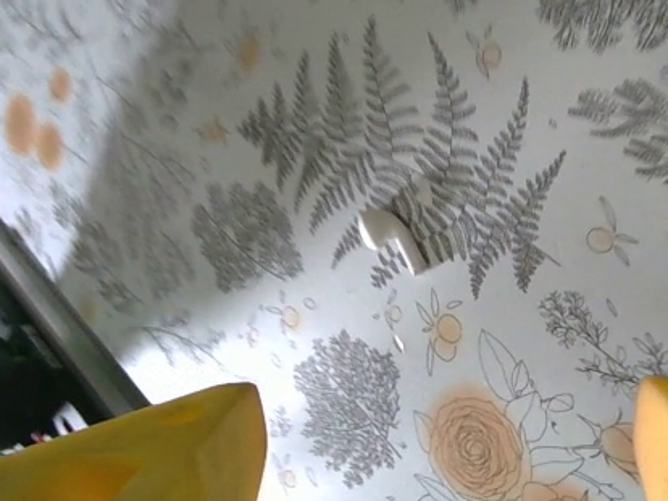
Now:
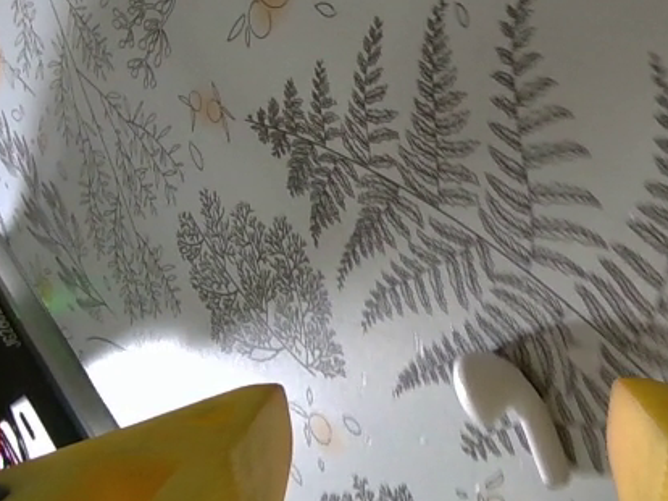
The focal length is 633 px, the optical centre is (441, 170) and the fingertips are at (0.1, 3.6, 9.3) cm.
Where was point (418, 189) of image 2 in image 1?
[333, 135]
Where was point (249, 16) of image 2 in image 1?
[235, 70]
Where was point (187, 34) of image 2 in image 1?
[199, 91]
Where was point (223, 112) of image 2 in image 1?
[221, 130]
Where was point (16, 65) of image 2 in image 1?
[75, 147]
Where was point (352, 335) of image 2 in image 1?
[305, 241]
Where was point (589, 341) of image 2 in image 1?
[425, 186]
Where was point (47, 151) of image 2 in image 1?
[96, 199]
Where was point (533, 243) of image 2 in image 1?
[392, 143]
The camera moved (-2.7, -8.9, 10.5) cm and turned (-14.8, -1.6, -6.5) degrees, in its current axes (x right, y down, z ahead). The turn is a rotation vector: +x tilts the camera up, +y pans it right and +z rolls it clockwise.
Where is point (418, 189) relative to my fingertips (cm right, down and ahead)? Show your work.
Match in image 1: (333, 135)
Lens distortion: small
With the camera's turn undone = (333, 135) rotated by (14.8, 1.6, 6.5) degrees = (361, -46)
Parallax in y = -46 - 189 = -235 px
Pixels from centre = -46 - 170 = -216 px
Depth = (focal length × move down - pixels from centre × move ahead) / parallax = (633 × (-8.9) - (-216) × 10.5) / (-235) = (-5633.7 - (-2268)) / (-235) = -3365.7 / (-235) = 14.3 cm
Right of the camera = (x - centre x) × depth / focal length = (418 - 441) × 14.3 / 633 = -0.5 cm
Down from the camera = (y - centre y) × depth / focal length = (189 - 170) × 14.3 / 633 = 0.4 cm
Offset = (right, down, depth) - fingertips = (-0.5, 0.4, 14.3) - (0.1, 3.6, 9.3) = (-0.6, -3.2, 5.0) cm
Would closing now pinch that exact spot? no
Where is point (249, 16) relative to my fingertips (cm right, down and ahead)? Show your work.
Match in image 1: (235, 70)
Lens distortion: small
With the camera's turn undone = (235, 70) rotated by (14.8, 1.6, 6.5) degrees = (261, -131)
Parallax in y = -131 - 16 = -147 px
Pixels from centre = -131 - 170 = -301 px
Depth = (focal length × move down - pixels from centre × move ahead) / parallax = (633 × (-8.9) - (-301) × 10.5) / (-147) = (-5633.7 - (-3160.5)) / (-147) = -2473.2 / (-147) = 16.8 cm
Right of the camera = (x - centre x) × depth / focal length = (249 - 441) × 16.8 / 633 = -5.1 cm
Down from the camera = (y - centre y) × depth / focal length = (16 - 170) × 16.8 / 633 = -4.1 cm
Offset = (right, down, depth) - fingertips = (-5.1, -4.1, 16.8) - (0.1, 3.6, 9.3) = (-5.2, -7.7, 7.5) cm
Would closing now pinch that exact spot? no
